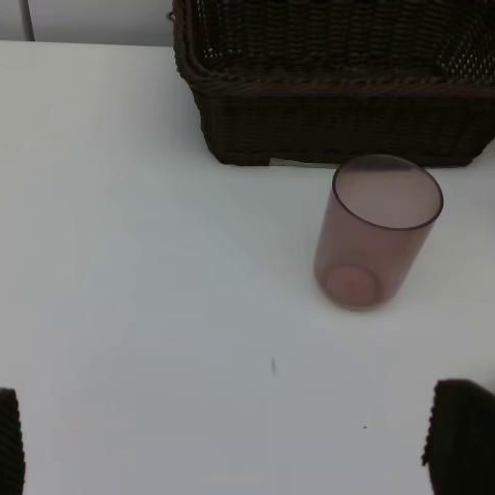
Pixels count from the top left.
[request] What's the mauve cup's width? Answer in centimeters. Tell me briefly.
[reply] Around 6.3 cm across.
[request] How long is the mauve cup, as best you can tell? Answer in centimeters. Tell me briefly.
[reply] It's about 10.6 cm long.
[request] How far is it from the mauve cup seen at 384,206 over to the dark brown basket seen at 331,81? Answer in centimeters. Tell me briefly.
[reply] Just about 10.4 cm.
